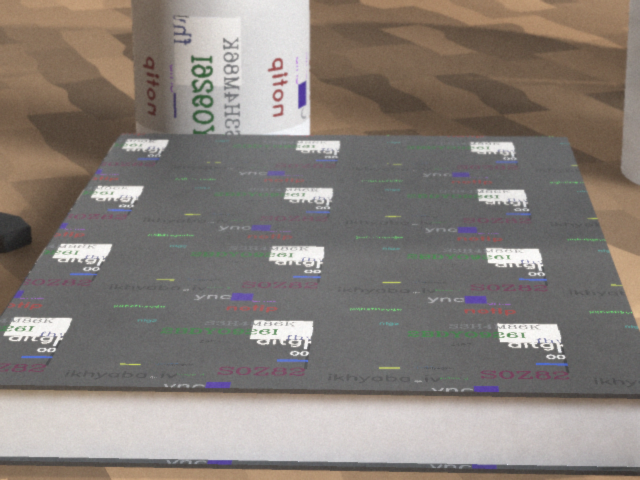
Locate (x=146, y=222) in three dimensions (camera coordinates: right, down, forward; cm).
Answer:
(-4.5, -0.5, 43.3)

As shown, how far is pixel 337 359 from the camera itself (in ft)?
1.123

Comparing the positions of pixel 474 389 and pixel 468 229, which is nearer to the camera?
pixel 474 389

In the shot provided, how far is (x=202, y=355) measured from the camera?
345 mm

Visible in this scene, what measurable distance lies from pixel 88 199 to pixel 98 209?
0.40 inches

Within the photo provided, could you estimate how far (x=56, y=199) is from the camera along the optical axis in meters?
0.516

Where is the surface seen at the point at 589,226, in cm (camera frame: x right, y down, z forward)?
(6.9, -0.3, 42.8)

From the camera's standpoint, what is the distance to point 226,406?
13.06 inches

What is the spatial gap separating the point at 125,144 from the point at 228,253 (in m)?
0.113

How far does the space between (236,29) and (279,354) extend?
19.6cm

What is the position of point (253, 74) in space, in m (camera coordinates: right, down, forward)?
(-0.021, -0.052, 0.525)

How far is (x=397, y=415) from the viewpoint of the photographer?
0.330 meters

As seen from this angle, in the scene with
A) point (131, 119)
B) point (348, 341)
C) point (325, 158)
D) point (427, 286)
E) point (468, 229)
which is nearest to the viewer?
point (348, 341)

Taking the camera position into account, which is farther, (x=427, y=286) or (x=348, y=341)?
(x=427, y=286)

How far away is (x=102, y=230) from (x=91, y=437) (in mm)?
101

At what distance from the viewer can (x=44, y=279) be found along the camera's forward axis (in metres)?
0.391

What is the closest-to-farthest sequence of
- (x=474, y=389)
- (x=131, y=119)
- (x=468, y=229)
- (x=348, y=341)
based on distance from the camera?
(x=474, y=389) → (x=348, y=341) → (x=468, y=229) → (x=131, y=119)

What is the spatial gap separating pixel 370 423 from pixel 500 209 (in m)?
0.126

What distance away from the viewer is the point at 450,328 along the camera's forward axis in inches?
14.13

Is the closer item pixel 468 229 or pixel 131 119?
pixel 468 229

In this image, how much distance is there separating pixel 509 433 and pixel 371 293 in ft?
0.203

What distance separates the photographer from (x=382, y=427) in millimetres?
331

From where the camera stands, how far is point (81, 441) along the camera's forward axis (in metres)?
0.335
